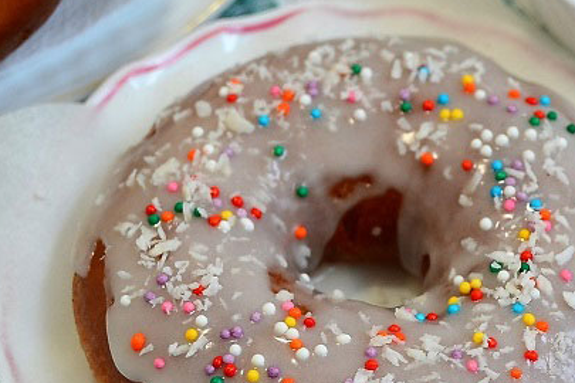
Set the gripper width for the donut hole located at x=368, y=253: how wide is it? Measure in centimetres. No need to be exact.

Looks like 2 cm.

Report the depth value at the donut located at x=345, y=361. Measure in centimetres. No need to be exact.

Roughly 27 cm.

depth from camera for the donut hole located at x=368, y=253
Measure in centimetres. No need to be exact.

About 30 cm from the camera.

